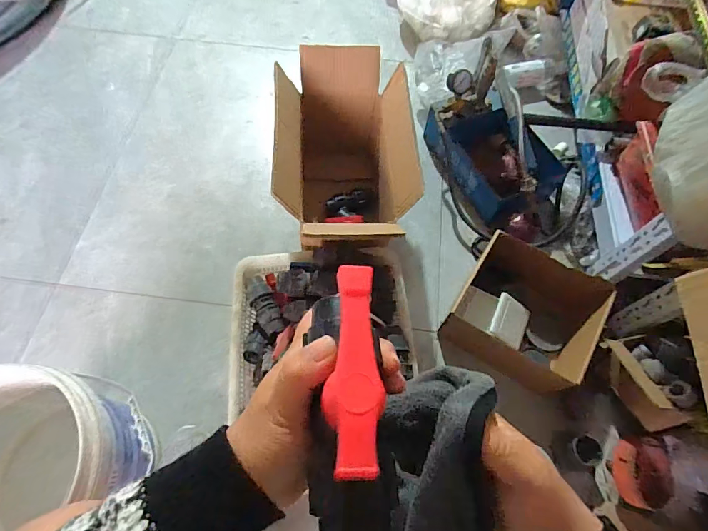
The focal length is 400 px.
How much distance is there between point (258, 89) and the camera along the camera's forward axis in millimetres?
1148

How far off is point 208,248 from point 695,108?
2.835 ft

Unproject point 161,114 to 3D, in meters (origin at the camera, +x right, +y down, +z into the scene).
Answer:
(-0.530, -0.416, 1.105)

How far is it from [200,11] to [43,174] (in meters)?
0.72

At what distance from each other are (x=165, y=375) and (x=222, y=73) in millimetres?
872

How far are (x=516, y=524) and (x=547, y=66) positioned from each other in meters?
1.20

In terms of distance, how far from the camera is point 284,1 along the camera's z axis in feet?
4.13

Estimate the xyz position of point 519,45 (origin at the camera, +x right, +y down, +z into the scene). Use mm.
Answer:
(472, -630, 1148)

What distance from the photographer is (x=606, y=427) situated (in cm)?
76.6

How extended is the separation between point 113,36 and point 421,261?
3.762 feet

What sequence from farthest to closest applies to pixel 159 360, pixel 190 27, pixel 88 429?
pixel 190 27, pixel 159 360, pixel 88 429

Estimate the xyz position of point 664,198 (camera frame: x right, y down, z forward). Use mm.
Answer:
(412, -90, 533)

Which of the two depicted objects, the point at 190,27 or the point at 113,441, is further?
the point at 190,27

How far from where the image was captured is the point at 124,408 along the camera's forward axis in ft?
2.09

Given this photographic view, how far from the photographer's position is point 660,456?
2.294 feet

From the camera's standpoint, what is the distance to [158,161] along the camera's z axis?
0.99 meters

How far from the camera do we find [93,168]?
0.99 meters

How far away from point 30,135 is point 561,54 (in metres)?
1.45

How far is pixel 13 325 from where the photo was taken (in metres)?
0.81

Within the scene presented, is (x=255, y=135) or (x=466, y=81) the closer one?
(x=466, y=81)

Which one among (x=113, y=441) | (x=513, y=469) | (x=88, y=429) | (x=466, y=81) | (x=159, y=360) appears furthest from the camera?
(x=466, y=81)

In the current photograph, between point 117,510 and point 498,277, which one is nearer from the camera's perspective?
point 117,510

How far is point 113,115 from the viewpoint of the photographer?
1.11 meters
